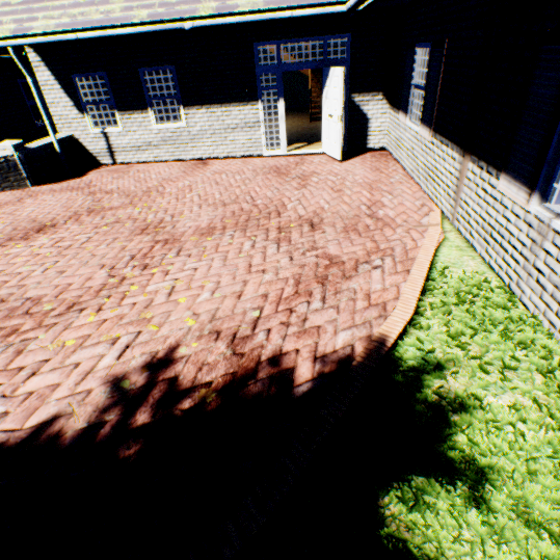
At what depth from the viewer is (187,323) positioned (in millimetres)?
3676

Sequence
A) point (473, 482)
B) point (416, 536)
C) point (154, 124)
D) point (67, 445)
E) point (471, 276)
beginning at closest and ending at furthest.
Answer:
point (416, 536)
point (473, 482)
point (67, 445)
point (471, 276)
point (154, 124)

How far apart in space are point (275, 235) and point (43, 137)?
39.8 feet

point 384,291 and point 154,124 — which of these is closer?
point 384,291

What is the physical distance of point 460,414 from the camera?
2795 mm

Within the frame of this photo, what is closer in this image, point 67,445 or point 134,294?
point 67,445

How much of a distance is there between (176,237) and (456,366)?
14.6 ft

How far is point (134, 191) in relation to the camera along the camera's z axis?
7.94 m

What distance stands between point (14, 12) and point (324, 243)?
9.83 meters

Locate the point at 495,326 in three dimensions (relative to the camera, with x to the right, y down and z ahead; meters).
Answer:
(2.18, 0.47, 3.46)

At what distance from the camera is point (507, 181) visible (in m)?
3.90

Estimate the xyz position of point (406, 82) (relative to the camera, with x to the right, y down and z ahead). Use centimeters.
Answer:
(290, -454, 744)

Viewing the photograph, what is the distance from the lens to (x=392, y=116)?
8864 millimetres

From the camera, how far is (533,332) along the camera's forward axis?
3.40 metres

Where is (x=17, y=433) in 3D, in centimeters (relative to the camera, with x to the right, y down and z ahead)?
(-207, 120, 265)

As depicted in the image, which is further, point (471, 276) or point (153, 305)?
point (471, 276)

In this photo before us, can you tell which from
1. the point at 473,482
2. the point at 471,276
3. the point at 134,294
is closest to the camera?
the point at 473,482

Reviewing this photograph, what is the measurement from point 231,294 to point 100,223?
370 cm

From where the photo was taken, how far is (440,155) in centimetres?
584

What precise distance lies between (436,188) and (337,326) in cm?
400

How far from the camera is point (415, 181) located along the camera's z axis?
7.24m

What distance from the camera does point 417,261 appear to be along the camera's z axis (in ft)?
15.0

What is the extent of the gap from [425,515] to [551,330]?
2.34m
